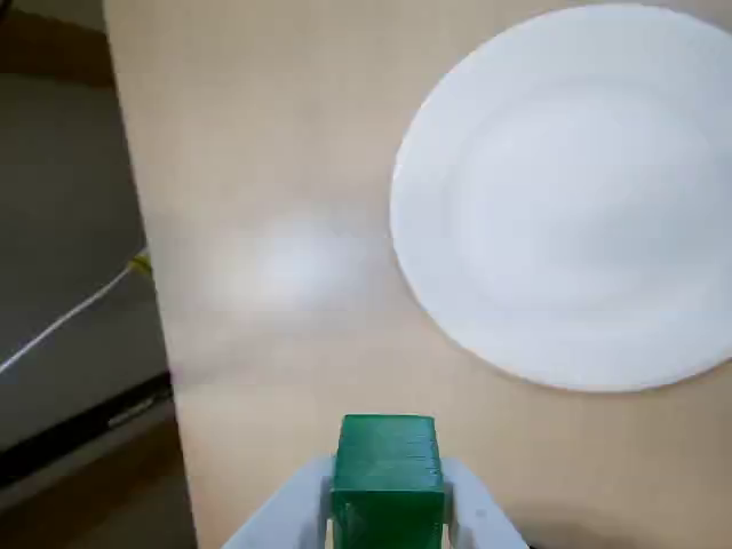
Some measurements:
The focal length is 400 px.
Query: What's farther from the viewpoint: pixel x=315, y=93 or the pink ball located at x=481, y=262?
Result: No pink ball in this image
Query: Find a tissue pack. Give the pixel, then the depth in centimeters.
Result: No tissue pack in view
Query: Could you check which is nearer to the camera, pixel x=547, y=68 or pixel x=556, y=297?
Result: Pixel x=547, y=68
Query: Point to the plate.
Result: x=572, y=206
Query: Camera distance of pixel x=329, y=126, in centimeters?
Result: About 25 centimeters
